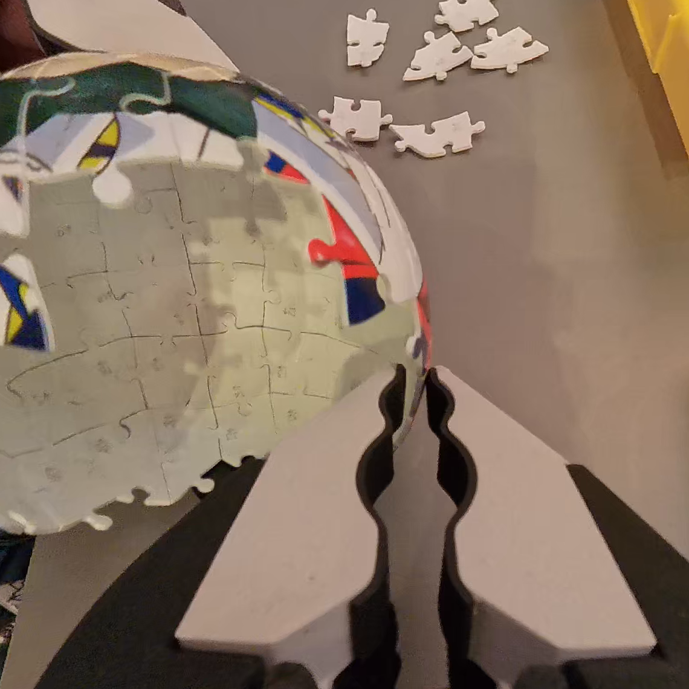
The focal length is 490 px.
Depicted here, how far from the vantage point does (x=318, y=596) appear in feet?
0.21

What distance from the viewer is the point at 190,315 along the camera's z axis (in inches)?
4.56

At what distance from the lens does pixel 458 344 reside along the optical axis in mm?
206

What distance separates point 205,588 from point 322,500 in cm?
2.3

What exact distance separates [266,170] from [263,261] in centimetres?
1.8

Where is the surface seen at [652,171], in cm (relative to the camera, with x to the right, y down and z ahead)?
(14.5, -7.9, 22.5)

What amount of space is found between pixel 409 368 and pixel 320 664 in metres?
0.08

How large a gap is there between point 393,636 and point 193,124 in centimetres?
15.9

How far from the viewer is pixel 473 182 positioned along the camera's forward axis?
24.6 centimetres

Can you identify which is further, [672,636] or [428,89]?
[428,89]

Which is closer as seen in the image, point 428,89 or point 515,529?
point 515,529

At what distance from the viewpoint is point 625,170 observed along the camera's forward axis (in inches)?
9.00

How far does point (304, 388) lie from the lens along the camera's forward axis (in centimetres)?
12.8

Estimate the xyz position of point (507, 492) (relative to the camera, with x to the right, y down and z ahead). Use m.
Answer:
(0.030, 0.027, 0.081)

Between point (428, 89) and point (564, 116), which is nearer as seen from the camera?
point (564, 116)

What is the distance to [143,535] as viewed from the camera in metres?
0.20

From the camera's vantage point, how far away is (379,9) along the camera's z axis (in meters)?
0.32
